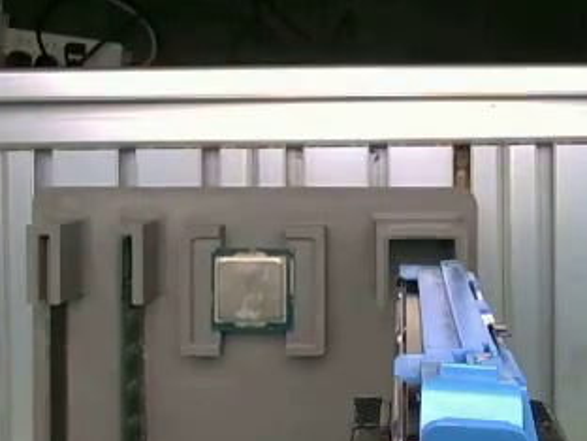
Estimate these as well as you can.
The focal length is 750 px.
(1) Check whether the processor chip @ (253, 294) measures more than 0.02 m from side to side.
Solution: Yes.
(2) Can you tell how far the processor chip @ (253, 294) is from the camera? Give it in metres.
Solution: 0.334 m or so.
